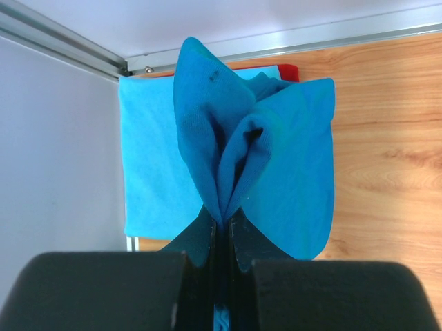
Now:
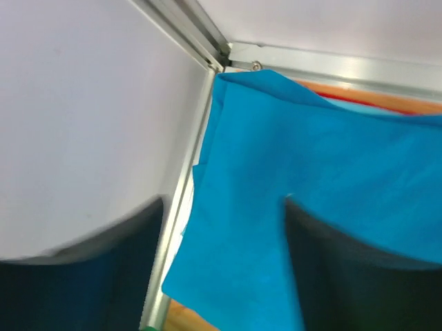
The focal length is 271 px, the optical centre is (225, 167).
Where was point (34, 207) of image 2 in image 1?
[14, 201]
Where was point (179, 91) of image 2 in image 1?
[100, 104]
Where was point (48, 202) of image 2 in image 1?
[23, 196]
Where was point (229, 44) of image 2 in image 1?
[126, 60]
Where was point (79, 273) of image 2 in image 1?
on the gripper
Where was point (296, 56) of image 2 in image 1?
[170, 54]
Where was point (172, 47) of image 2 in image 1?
[83, 74]
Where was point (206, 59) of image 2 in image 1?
[114, 76]
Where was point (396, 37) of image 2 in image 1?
[211, 25]
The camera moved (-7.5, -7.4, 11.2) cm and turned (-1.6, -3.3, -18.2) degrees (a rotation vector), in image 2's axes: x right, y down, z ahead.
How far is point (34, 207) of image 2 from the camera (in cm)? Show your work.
Match in image 1: (14, 201)
Lens distortion: small
Without the rotation = (14, 201) rotated by (1.6, 3.3, 18.2) degrees = (39, 130)
Disparity in y = 130 − 207 = -77 px
Pixels from centre = 130 − 167 = -37 px
Depth = (focal length × move down − pixels from centre × move ahead) ÷ disparity = (271 × (-7.4) − (-37) × 11.2) ÷ (-77) = (-2005.4 − (-414.4)) ÷ (-77) = -1591 ÷ (-77) = 20.7 cm
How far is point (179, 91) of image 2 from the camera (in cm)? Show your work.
Match in image 1: (100, 104)
Lens distortion: small
Without the rotation = (100, 104) rotated by (1.6, 3.3, 18.2) degrees = (144, 64)
Disparity in x = 144 − 179 = -35 px
Pixels from centre = 144 − 225 = -81 px
Depth = (focal length × move right − pixels from centre × move ahead) ÷ disparity = (271 × (-7.5) − (-81) × 11.2) ÷ (-35) = (-2032.5 − (-907.2)) ÷ (-35) = -1125.3 ÷ (-35) = 32.2 cm
